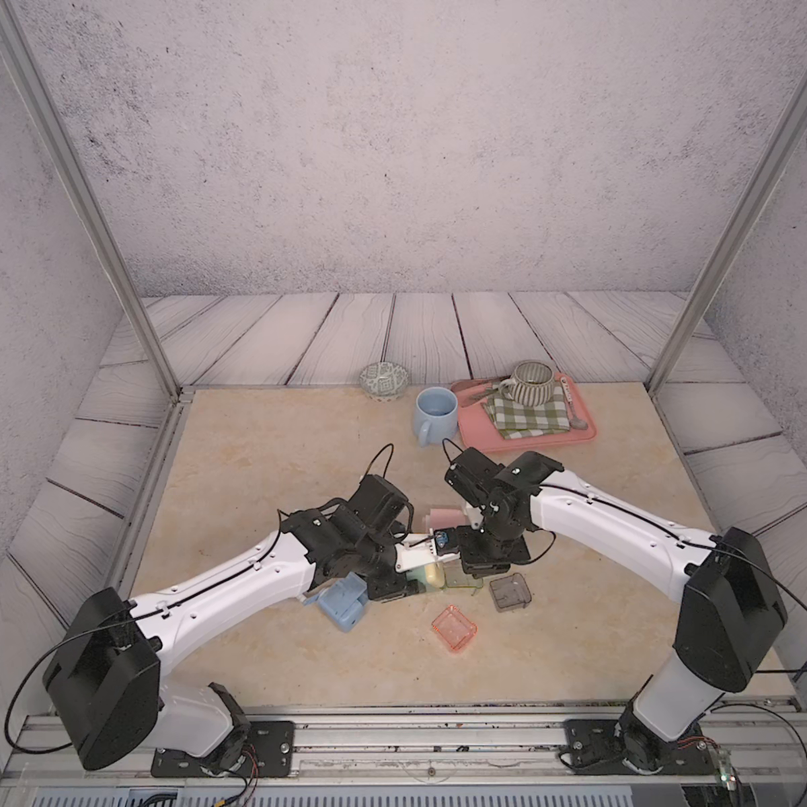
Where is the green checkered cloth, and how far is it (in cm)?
(512, 420), 114.7 cm
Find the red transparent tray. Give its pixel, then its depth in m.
(450, 624), 0.870 m
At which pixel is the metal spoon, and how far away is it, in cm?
(578, 425), 114.4 cm
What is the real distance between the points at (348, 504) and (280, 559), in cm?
12.5
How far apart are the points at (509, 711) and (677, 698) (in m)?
0.308
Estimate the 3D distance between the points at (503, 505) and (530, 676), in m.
0.386
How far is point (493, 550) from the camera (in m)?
0.713
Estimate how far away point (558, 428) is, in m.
1.135
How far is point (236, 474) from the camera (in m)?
1.085
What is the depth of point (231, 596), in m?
0.488
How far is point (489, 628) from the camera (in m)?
0.879
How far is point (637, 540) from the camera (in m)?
0.505
